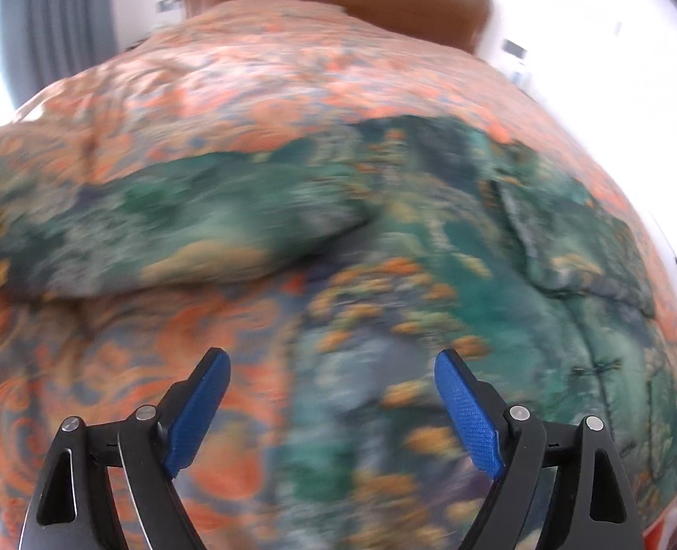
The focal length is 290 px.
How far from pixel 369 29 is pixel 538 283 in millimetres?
1380

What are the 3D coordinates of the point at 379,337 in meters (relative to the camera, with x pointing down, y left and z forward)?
(0.039, -0.026, 0.179)

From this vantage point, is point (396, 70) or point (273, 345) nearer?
point (273, 345)

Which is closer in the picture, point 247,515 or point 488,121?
point 247,515

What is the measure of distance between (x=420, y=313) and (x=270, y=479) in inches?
5.68

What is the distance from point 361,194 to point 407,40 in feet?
4.431

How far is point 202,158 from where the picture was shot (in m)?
0.259

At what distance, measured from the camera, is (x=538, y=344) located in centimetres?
18.9

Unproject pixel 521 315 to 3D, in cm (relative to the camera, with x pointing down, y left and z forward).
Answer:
(3.3, -15.0, 20.5)

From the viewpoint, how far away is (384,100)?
1.406ft

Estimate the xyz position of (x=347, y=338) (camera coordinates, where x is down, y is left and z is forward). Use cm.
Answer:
(3.9, -0.5, 17.8)

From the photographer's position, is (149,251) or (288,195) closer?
(149,251)

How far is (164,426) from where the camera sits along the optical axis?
0.196 ft

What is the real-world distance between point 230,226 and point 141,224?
0.079m

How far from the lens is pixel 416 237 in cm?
23.2

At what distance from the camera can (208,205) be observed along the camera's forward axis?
0.214 m

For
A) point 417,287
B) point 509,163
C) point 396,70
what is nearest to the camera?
point 417,287

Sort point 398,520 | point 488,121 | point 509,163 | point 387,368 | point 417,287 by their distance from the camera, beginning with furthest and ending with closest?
point 488,121 > point 509,163 > point 417,287 > point 387,368 > point 398,520

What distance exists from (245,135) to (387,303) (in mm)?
259

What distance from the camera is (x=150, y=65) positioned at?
0.490 m

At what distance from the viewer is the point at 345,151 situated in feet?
0.926

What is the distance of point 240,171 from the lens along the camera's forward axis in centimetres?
24.8

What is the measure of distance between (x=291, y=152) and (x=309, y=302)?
164 mm
